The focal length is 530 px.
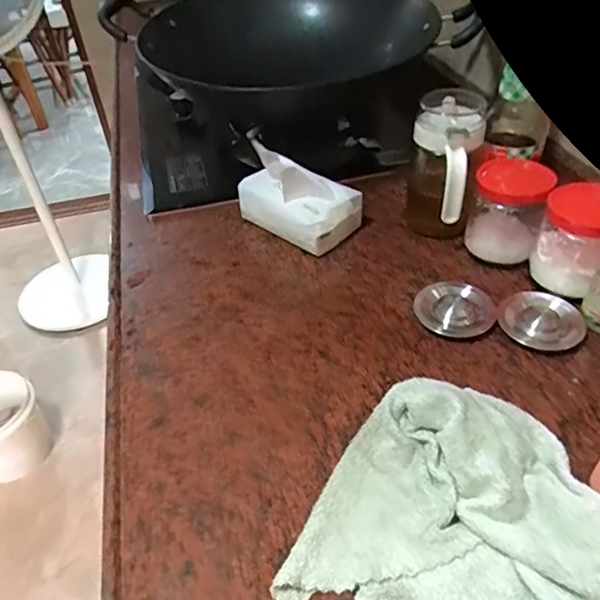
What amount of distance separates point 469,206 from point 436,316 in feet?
0.517

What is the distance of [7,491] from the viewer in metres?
1.364

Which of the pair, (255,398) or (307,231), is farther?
(307,231)

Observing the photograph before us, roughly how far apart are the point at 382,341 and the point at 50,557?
1.022 m

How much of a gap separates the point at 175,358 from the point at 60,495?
102.3 cm

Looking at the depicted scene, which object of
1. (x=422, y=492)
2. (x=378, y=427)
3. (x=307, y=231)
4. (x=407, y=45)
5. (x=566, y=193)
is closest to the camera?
(x=422, y=492)

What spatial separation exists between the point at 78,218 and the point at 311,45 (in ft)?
5.308

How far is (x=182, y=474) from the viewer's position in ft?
1.514

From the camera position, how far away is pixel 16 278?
6.799ft

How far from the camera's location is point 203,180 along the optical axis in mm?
851

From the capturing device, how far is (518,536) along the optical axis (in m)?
0.373

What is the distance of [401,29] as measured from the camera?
800mm

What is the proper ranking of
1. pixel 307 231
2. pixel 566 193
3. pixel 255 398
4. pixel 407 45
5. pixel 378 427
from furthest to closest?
1. pixel 407 45
2. pixel 307 231
3. pixel 566 193
4. pixel 255 398
5. pixel 378 427

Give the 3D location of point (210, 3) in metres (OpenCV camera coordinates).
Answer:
(-0.154, -0.509, 0.914)

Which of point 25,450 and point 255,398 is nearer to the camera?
point 255,398

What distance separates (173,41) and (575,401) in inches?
31.00

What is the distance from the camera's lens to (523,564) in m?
0.358

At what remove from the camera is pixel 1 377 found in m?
1.331

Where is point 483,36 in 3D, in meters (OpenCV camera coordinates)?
(0.285, -0.410, 0.828)

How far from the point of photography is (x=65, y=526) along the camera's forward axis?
1.228 meters

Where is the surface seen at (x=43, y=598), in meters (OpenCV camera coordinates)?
(-0.524, 0.610, 1.091)

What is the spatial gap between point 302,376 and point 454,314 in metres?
0.181

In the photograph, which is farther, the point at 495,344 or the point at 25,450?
the point at 25,450
